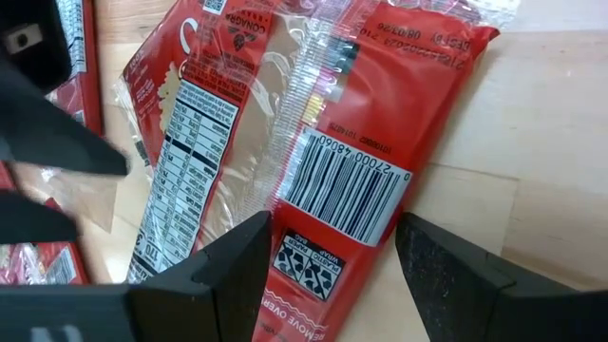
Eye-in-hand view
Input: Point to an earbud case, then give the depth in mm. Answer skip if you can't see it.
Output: skip
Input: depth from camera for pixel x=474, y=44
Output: Around 80 mm.
